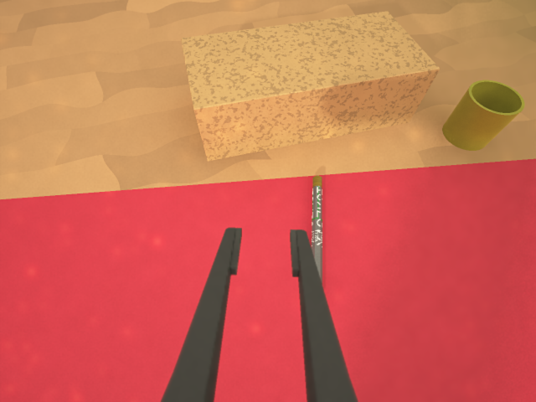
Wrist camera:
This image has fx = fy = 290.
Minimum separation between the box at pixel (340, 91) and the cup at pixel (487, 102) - 35 mm
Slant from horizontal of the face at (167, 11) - 0 degrees
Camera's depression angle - 59 degrees
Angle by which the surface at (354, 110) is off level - 90 degrees
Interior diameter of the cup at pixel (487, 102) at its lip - 44 mm
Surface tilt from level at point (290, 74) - 0 degrees
